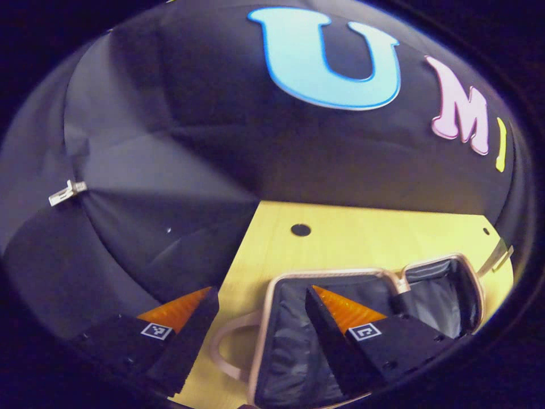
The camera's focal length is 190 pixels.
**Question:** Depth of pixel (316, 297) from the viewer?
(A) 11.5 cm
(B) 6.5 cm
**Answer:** A

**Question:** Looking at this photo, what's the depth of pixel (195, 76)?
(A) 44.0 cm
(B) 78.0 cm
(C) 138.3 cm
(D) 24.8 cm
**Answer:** D

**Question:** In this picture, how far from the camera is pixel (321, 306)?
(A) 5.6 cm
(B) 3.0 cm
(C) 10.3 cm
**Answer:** C

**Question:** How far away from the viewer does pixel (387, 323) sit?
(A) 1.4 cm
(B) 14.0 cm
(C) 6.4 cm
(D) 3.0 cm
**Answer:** C

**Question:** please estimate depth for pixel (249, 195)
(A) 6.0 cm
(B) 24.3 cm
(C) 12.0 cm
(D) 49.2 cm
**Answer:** D

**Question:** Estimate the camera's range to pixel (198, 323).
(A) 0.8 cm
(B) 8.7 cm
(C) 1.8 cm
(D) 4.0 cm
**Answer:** B

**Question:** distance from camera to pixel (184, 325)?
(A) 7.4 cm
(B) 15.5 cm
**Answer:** A

